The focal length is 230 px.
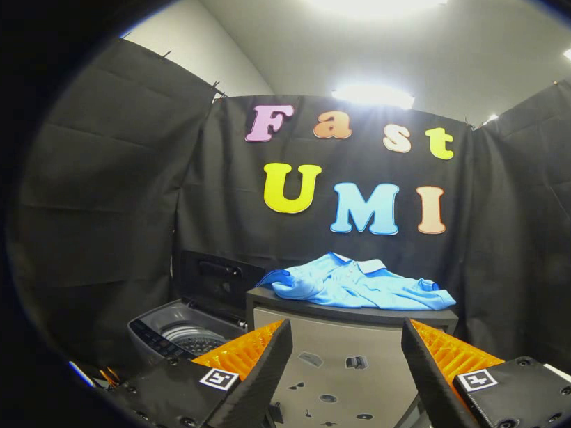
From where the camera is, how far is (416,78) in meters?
1.872

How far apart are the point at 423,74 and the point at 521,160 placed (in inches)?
76.85

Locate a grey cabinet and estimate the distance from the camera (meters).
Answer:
(348,379), 0.303 meters

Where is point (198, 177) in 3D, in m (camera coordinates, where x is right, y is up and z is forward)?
(-0.528, 0.246, 1.271)

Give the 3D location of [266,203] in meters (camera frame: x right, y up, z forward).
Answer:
(-0.109, 0.067, 1.276)

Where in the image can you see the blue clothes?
(358,284)

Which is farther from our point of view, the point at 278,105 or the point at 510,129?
the point at 278,105

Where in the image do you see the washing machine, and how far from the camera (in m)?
(183, 333), 0.673 m

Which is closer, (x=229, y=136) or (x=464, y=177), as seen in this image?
(x=464, y=177)

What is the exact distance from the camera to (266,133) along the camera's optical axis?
135.1cm

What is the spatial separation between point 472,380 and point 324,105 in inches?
61.88

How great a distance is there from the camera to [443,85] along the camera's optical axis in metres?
1.764

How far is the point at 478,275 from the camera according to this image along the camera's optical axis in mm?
764

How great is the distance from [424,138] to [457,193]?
1.483ft

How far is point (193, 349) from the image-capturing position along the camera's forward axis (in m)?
0.623

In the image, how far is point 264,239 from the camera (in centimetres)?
123.6

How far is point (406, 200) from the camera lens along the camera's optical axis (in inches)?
42.62

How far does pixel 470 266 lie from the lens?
0.831 meters

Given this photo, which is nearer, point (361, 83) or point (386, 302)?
point (386, 302)

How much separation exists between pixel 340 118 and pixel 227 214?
93.6 cm
